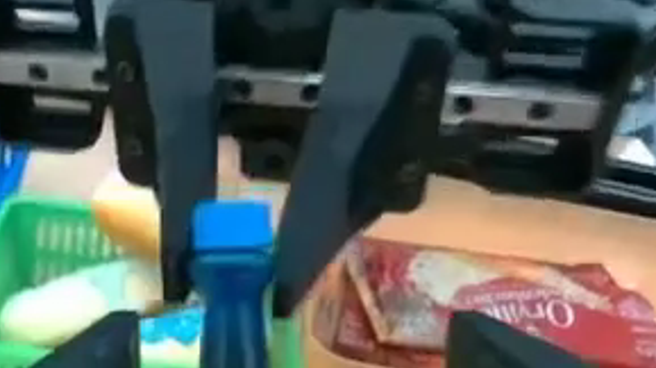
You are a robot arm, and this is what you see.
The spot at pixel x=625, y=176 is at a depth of 66 cm.
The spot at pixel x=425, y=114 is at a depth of 19 cm.
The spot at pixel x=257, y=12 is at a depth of 20 cm.
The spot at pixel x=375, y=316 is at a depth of 38 cm.
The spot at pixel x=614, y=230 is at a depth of 49 cm.
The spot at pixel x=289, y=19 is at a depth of 20 cm.
